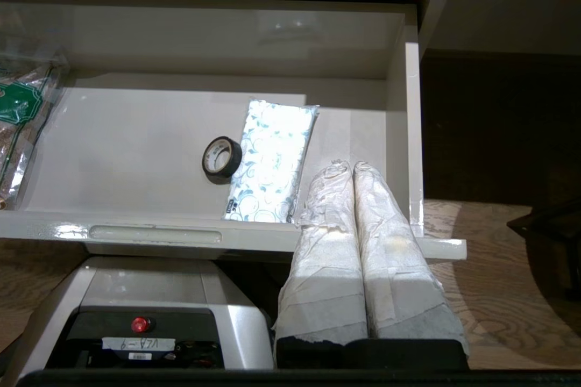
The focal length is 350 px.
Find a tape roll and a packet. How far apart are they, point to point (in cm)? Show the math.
Tape roll: pixel (222, 157), depth ≈ 53.3 cm
Packet: pixel (271, 162), depth ≈ 50.2 cm
Offset in the image plane ≈ 8.0 cm
Depth offset = 53.3 - 50.2 = 3.1 cm
Straight-line distance = sqrt(offset in the image plane^2 + depth offset^2) = sqrt(8.0^2 + 3.1^2) = 8.6 cm
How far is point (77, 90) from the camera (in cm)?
57.3
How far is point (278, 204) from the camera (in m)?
0.485
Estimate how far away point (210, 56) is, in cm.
52.8
